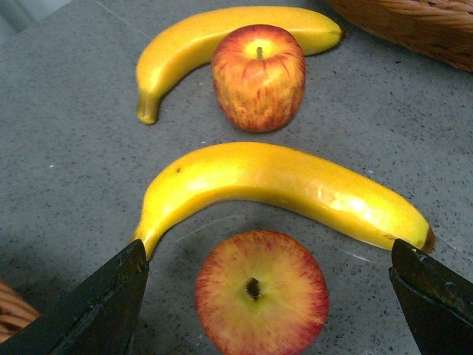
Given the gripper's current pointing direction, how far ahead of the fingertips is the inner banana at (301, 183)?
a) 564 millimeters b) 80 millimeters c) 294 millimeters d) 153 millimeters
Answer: b) 80 millimeters
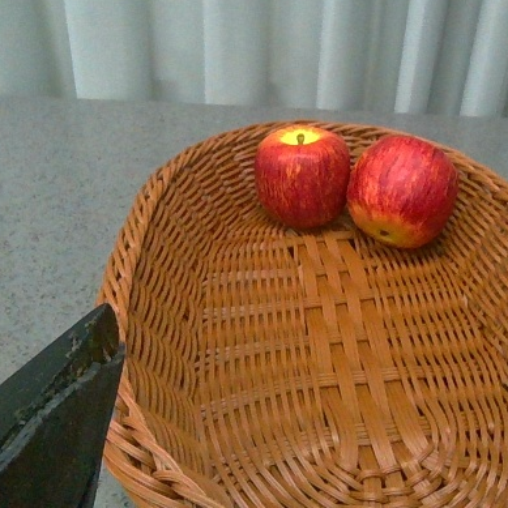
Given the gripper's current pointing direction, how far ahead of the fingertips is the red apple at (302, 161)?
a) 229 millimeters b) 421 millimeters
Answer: a) 229 millimeters
